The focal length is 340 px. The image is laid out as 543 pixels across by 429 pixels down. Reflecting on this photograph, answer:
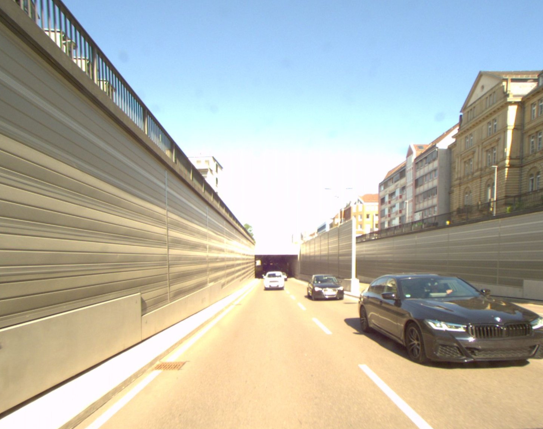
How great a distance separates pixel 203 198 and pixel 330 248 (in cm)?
2025

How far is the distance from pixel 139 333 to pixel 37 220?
3.49 meters

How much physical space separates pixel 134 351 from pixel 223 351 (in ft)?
5.97

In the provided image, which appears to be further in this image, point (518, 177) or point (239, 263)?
point (518, 177)

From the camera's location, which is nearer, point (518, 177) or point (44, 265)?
point (44, 265)

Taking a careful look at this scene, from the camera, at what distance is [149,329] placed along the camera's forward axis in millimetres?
7159

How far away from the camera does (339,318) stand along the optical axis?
11.6m

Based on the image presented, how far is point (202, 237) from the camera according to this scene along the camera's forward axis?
45.1ft

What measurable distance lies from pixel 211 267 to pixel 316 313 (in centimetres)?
542

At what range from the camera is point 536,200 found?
38.0 meters

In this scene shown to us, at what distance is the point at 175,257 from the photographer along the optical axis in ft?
32.1

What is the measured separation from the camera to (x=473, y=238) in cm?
2385

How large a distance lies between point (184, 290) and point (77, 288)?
6051 mm

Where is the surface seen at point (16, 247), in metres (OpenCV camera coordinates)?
(-2.78, 0.37, 3.67)

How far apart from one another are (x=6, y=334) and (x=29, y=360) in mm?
431

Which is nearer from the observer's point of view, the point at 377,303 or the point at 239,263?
the point at 377,303

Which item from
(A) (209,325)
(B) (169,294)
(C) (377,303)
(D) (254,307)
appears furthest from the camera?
(D) (254,307)

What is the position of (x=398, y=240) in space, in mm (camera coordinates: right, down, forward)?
(13957, 2970, 37599)

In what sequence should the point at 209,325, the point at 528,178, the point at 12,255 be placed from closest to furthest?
the point at 12,255
the point at 209,325
the point at 528,178

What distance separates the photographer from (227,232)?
21.8 meters

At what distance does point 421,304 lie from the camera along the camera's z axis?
6441 mm

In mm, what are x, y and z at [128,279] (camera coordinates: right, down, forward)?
(-2766, 1268, 6401)

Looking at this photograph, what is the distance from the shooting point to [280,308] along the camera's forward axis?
14996 mm
